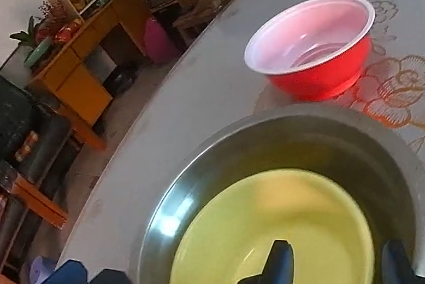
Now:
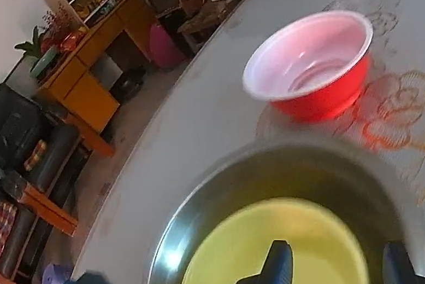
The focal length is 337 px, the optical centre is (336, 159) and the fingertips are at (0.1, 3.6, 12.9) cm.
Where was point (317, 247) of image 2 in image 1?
[320, 219]
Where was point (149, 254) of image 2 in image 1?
[142, 226]
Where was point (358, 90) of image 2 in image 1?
[359, 70]
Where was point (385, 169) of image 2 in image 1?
[390, 139]
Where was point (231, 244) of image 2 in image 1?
[231, 214]
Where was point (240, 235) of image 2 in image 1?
[240, 206]
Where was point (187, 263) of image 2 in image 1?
[183, 231]
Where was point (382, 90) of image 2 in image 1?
[382, 72]
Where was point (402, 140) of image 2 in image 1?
[403, 118]
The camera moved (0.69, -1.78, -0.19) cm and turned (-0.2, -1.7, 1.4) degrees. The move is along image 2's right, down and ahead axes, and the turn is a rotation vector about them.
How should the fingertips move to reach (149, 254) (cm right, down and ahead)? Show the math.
In image 1: (142, 226)
Lens distortion: too large to triangulate
Estimated depth ≈ 19.0 cm
Right of the camera ≈ -12.3 cm
Down from the camera ≈ 6.2 cm
From the fingertips = (right, down, depth) − fingertips = (-12.3, 6.2, 19.0) − (0.1, 3.6, 12.9) = (-12.4, 2.6, 6.1) cm
Between the fingers? no
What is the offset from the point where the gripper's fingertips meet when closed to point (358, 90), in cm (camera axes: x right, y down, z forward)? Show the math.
In image 1: (359, 70)
Lens distortion: small
Without the rotation = (359, 70) rotated by (0.2, 1.7, -1.4) degrees = (367, 68)
Shift in y = 68 − 90 = -22 px
Pixels from centre = 68 − 159 = -91 px
Depth = (focal length × move down − pixels from centre × move ahead) / shift = (337 × (-1.78) − (-91) × (-0.19)) / (-22) = (-599.86 − 17.29) / (-22) = -617.15 / (-22) = 28.1 cm
Right of the camera ≈ 1.9 cm
Down from the camera ≈ -5.9 cm
From the fingertips = (right, down, depth) − fingertips = (1.9, -5.9, 28.1) − (0.1, 3.6, 12.9) = (1.8, -9.5, 15.2) cm
Between the fingers? no
